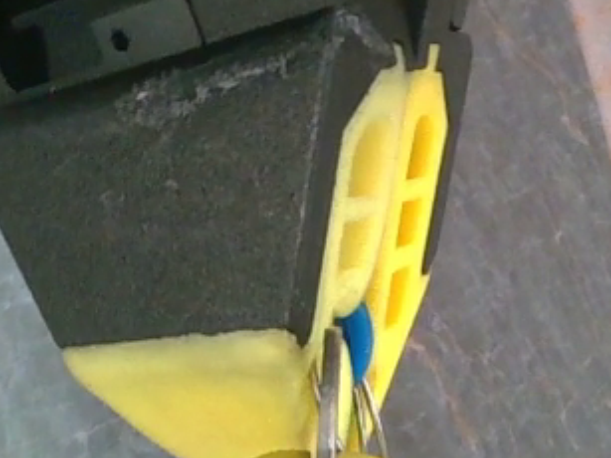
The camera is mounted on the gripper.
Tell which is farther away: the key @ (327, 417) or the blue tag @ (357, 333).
the blue tag
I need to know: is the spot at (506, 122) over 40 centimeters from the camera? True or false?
true
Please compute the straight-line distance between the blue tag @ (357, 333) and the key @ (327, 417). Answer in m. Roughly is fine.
0.02 meters
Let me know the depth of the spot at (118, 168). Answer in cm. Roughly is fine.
10 centimeters
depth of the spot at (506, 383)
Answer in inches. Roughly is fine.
22 inches
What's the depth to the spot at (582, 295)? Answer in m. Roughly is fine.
0.62 meters
